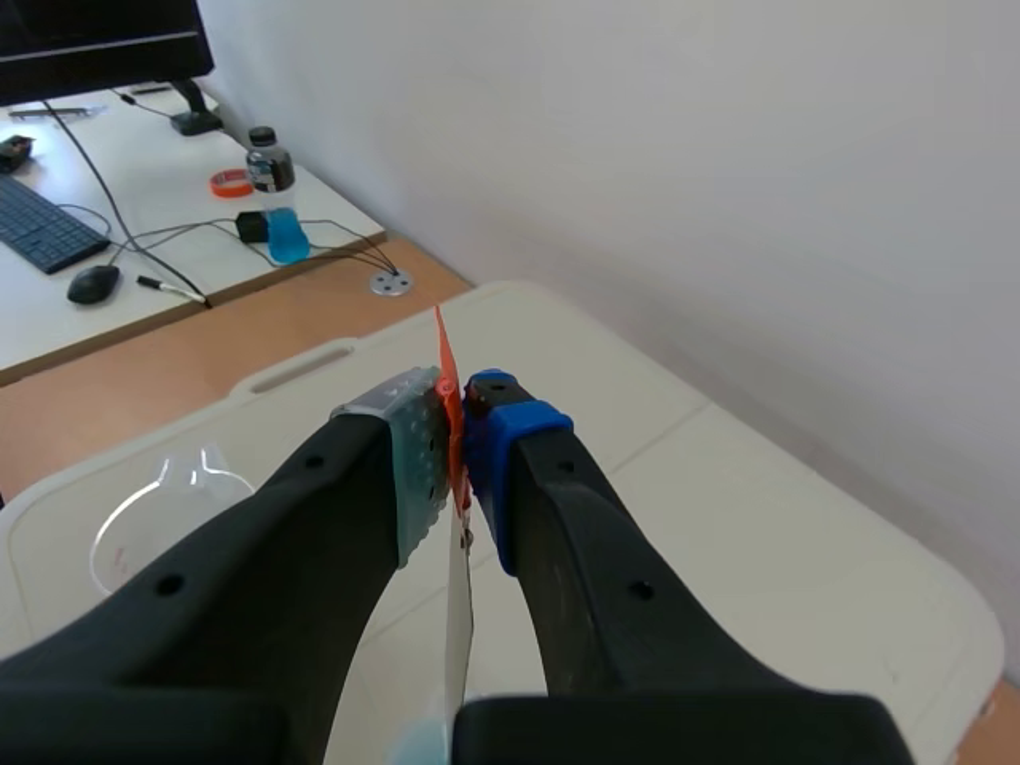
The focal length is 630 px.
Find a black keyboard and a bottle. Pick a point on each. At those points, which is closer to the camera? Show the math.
Black keyboard: at (40, 231), depth ≈ 109.5 cm
Bottle: at (271, 166), depth ≈ 96.1 cm
Compare the depths: 96.1 < 109.5
Closer: bottle
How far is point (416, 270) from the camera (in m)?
1.09
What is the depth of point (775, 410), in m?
0.70
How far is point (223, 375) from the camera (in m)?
0.89
